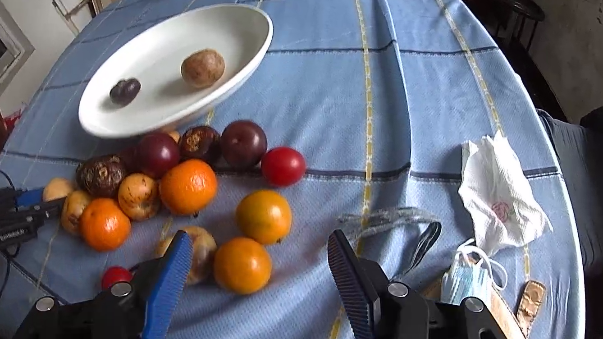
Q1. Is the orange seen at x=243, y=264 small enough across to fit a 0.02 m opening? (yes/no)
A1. No.

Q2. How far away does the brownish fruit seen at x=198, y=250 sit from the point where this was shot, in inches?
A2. The depth is 6.9 in.

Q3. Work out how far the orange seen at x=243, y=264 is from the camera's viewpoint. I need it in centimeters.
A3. The camera is 16.1 cm from the orange seen at x=243, y=264.

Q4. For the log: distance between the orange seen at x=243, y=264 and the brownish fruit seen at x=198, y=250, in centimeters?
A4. Around 3.5 cm, point to point.

